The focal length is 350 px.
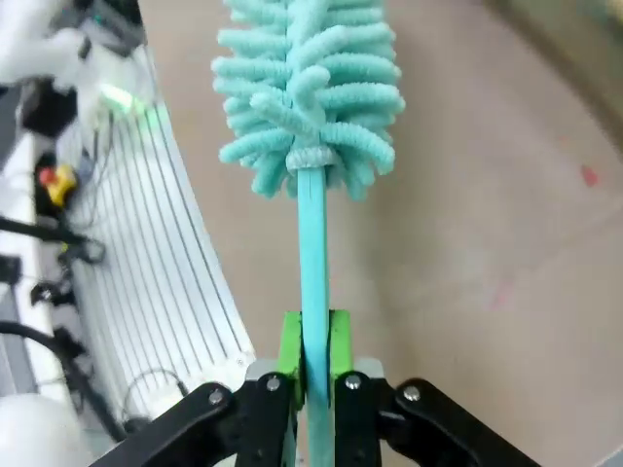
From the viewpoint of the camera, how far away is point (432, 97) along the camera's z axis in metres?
0.340

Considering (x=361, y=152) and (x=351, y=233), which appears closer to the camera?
(x=361, y=152)

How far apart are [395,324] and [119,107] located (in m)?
0.749

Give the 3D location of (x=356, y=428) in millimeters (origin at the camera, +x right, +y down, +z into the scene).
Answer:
(12, 48, 81)

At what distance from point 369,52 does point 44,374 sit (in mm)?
834

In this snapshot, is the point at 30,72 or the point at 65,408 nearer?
the point at 30,72

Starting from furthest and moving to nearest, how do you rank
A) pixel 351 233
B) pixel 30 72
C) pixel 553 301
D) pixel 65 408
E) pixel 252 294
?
pixel 65 408 → pixel 30 72 → pixel 252 294 → pixel 351 233 → pixel 553 301

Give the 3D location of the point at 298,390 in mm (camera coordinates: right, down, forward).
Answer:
(-4, 49, 108)

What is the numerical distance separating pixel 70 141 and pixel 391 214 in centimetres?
94.0

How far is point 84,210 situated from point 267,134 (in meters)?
0.810

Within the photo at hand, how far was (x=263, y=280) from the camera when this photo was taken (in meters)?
0.373

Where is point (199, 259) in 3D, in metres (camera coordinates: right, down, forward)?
(-0.188, 0.031, 0.574)

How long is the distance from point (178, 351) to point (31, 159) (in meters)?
0.708

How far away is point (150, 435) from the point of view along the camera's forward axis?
0.246 ft

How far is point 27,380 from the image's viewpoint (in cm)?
59.1

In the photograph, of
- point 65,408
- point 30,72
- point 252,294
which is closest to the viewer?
point 252,294

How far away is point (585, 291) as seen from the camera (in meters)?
0.253

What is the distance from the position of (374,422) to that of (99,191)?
2.709 ft

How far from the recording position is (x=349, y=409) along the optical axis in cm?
8.9

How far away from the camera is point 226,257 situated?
39.4 cm

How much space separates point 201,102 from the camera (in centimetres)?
45.7

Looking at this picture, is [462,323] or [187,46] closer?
[462,323]

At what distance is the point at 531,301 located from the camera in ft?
0.894
